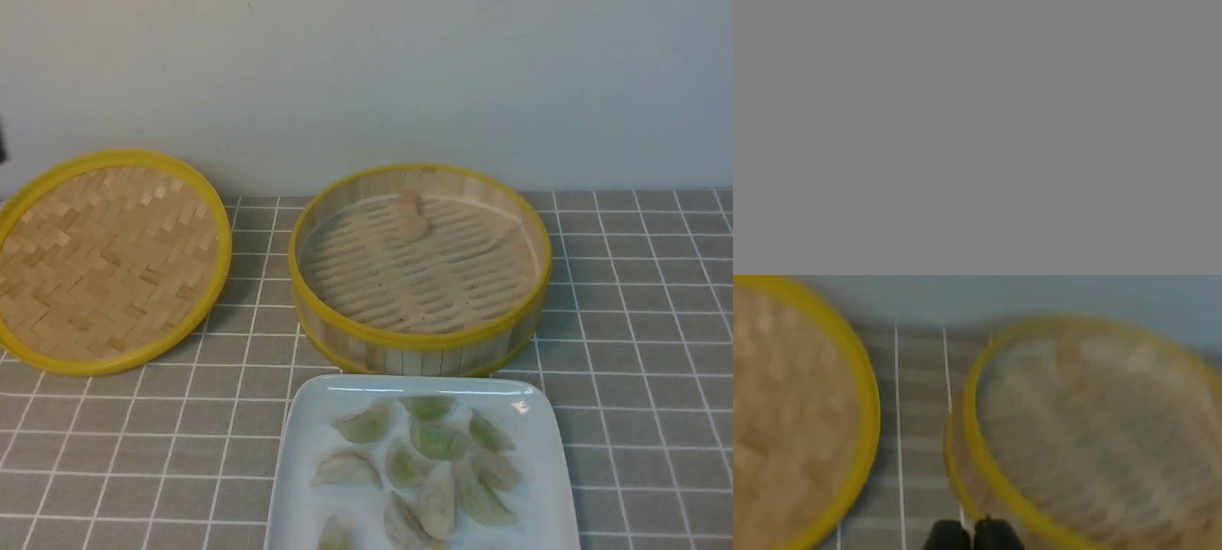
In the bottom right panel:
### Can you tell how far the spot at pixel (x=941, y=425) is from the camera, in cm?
50.0 centimeters

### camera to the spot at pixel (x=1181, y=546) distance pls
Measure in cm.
45.5 centimeters

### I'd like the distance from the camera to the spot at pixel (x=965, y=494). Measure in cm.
44.9 centimeters

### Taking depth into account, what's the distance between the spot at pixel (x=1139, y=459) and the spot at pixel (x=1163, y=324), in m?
0.200 meters

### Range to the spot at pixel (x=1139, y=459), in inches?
19.7 inches

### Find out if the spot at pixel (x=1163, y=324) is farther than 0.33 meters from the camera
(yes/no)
yes

